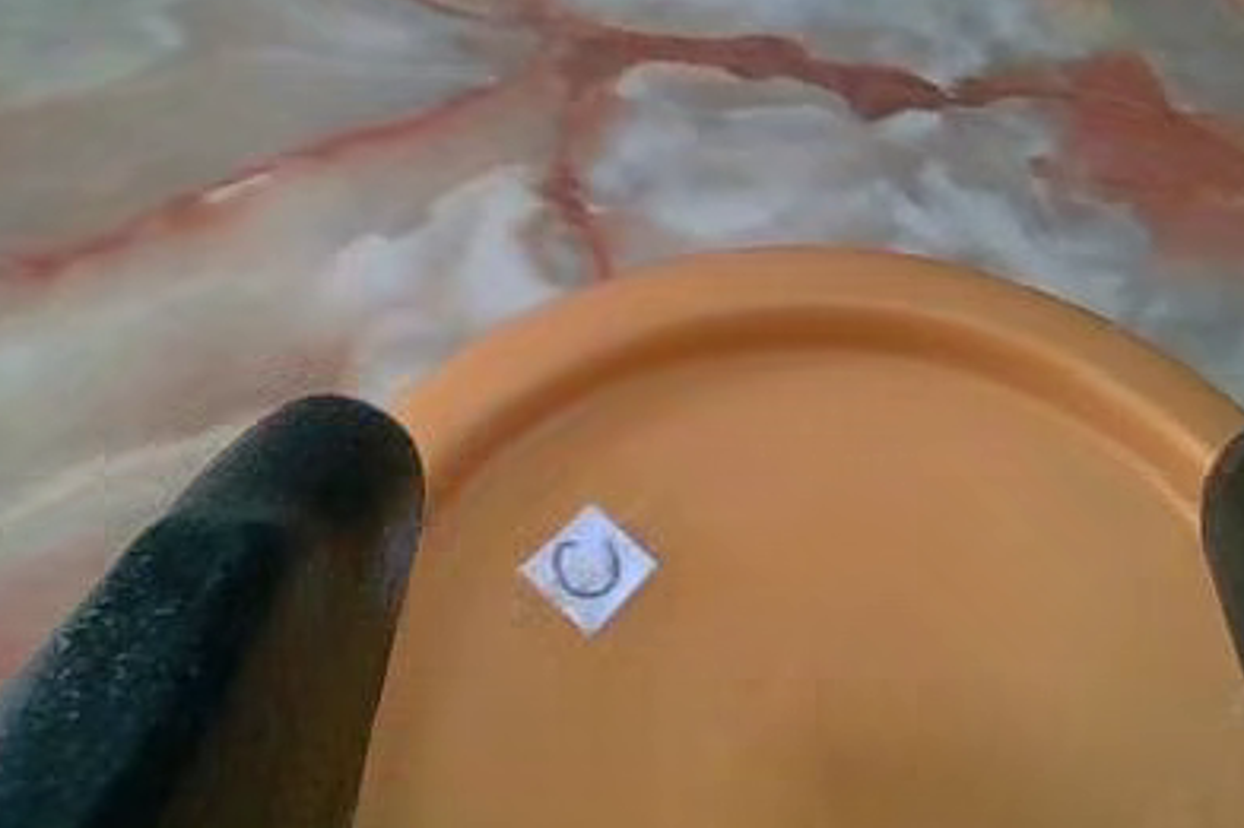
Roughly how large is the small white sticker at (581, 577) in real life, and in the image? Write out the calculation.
Real span ~ 1.2 cm
Edge pixels: (555, 604), (627, 532)
Span in the image = sqrt((627 - 555)**2 + (604 - 532)**2) = 102 px
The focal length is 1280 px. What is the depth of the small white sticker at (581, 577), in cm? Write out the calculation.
Depth = focal length * real span / span in the image = 1280 * 1.2 / 102 = 15.1 cm
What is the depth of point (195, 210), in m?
0.236
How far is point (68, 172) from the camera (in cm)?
24.0
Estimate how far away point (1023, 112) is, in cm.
26.1
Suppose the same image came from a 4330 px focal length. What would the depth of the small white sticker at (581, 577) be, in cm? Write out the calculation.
Depth = focal length * real span / span in the image = 4330 * 1.2 / 102 = 50.9 cm
